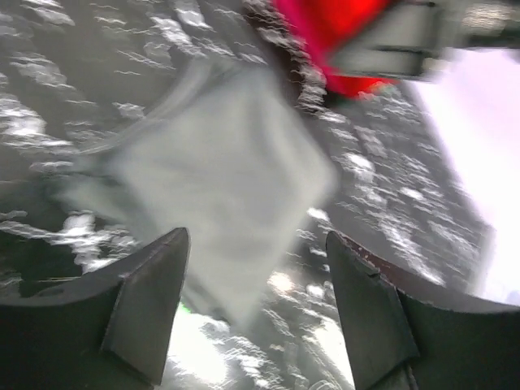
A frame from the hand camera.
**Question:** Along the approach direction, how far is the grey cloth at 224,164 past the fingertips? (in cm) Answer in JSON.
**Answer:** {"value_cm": 15.5}

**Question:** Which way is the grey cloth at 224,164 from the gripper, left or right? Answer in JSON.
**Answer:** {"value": "left"}

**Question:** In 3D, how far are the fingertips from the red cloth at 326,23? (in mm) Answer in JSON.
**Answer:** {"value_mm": 363}

